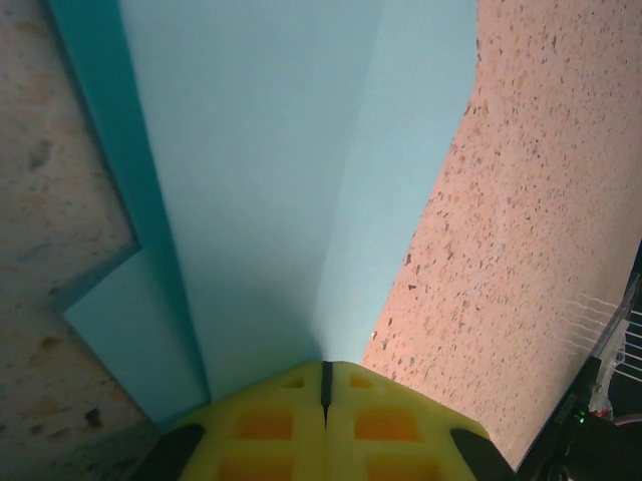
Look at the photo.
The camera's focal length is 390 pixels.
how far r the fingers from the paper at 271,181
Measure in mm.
51 mm

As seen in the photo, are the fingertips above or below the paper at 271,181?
below

